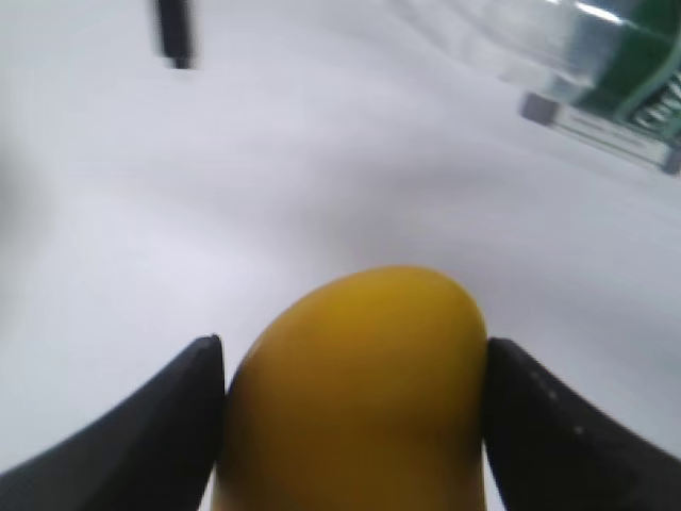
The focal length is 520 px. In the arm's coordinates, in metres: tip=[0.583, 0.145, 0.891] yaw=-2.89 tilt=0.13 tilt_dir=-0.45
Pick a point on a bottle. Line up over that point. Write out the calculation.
Bottle: at (603, 58)
Where the gripper would land: (352, 392)
Offset right in the picture ≈ 0.069 m
Offset up in the picture ≈ 0.075 m
Picture right, in the arm's axes = (cos(yaw), sin(yaw)) = (cos(-2.89), sin(-2.89)) = (-0.969, -0.249)
Picture up, in the arm's axes = (-sin(yaw), cos(yaw)) = (0.249, -0.969)
Move = offset right × picture right + offset up × picture up = 0.069 × (-0.969, -0.249) + 0.075 × (0.249, -0.969) = (-0.048, -0.090) m
New position = tip + move = (0.583, 0.145) + (-0.048, -0.090) = (0.535, 0.055) m
Distance to move = √((-0.048)² + (-0.090)²) = 0.102 m
Lined up before the move (within 0.02 m)? 0.102 ≥ 0.02, so no
